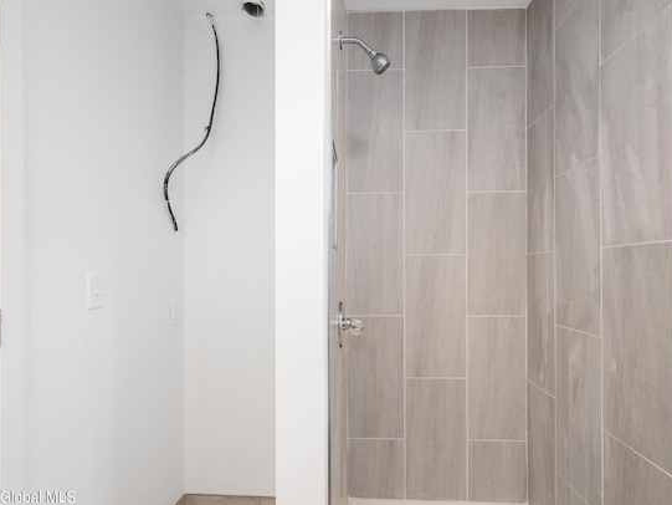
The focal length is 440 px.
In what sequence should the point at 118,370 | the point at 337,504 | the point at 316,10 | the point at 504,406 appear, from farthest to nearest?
the point at 504,406 → the point at 118,370 → the point at 337,504 → the point at 316,10

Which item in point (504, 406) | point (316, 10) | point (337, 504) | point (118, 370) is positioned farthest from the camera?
point (504, 406)

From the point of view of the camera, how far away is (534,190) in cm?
193

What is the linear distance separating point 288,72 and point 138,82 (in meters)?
1.09

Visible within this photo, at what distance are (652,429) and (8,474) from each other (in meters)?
1.65

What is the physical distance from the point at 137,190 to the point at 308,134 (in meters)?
1.10

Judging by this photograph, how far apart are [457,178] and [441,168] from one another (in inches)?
3.5

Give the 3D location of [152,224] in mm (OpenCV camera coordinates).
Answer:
(-791, -120, 1918)

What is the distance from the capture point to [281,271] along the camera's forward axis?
1.01m

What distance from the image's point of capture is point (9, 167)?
1.16 m

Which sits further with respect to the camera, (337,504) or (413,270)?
(413,270)

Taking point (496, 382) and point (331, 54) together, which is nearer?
point (331, 54)

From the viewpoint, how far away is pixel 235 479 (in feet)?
7.00

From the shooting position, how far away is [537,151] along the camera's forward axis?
6.25 feet

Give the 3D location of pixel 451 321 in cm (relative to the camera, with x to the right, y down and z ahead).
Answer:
(55, 33, 206)

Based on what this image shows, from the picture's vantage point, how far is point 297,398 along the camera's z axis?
3.23ft

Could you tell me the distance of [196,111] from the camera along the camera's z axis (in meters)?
2.18

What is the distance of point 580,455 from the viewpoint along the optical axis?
4.88 feet

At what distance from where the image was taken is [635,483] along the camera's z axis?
117 cm

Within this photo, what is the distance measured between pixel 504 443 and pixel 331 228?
5.16 feet

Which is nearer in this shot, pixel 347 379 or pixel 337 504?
pixel 337 504

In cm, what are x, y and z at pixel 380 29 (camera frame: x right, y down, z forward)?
(21, -106, 209)

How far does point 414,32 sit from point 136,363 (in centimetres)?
191
